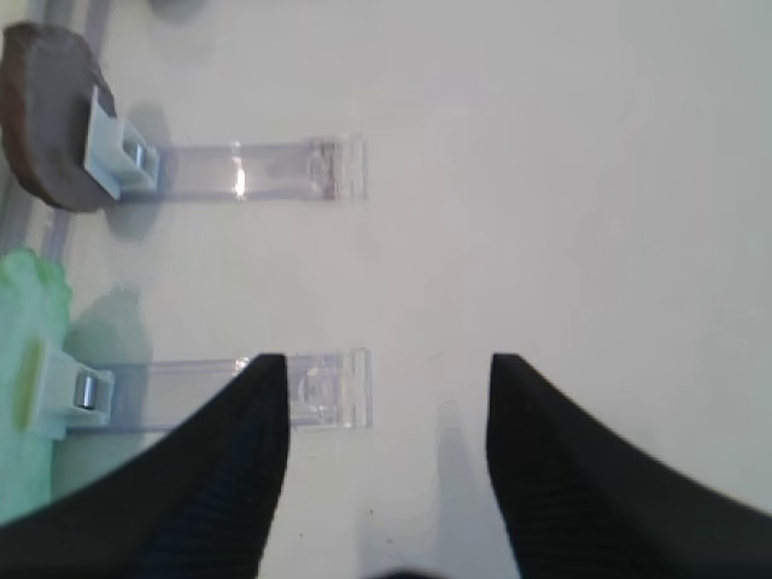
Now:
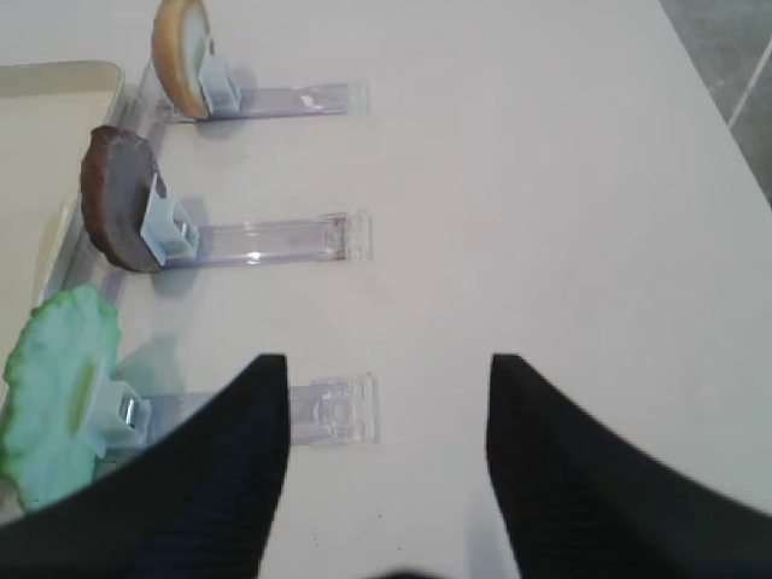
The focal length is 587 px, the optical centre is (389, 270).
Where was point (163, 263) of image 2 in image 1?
[117, 197]
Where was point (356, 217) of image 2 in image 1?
[347, 145]
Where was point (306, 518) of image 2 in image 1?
[292, 507]
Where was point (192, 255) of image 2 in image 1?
[152, 186]
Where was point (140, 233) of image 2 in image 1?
[83, 165]
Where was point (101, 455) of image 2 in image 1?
[60, 437]
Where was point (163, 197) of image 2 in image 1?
[110, 114]
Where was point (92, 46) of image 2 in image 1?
out of view
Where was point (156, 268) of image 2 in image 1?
[109, 203]
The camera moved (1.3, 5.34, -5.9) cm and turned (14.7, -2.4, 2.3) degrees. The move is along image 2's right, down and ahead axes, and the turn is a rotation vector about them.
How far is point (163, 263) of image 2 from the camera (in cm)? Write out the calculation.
Same point in image 1: (117, 197)
Lens distortion: small
With the camera's turn undone = (117, 197) rotated by (-14.7, 2.4, -2.3) degrees = (146, 359)
Disparity in y = 359 - 263 = 96 px
Pixels from centre = 359 - 270 = 89 px
Depth = (focal length · move down - pixels from centre · move ahead) / disparity = (587 · 5.34 - 89 · (-5.9)) / 96 = (3134.58 - (-525.1)) / 96 = 3659.68 / 96 = 38.1 cm
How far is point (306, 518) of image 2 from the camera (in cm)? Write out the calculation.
Same point in image 1: (292, 507)
Lens distortion: small
With the camera's turn undone = (292, 507) rotated by (-14.7, 2.4, -2.3) degrees = (318, 709)
Disparity in y = 709 - 518 = 191 px
Pixels from centre = 709 - 270 = 439 px
Depth = (focal length · move down - pixels from centre · move ahead) / disparity = (587 · 5.34 - 439 · (-5.9)) / 191 = (3134.58 - (-2590.1)) / 191 = 5724.68 / 191 = 30.0 cm
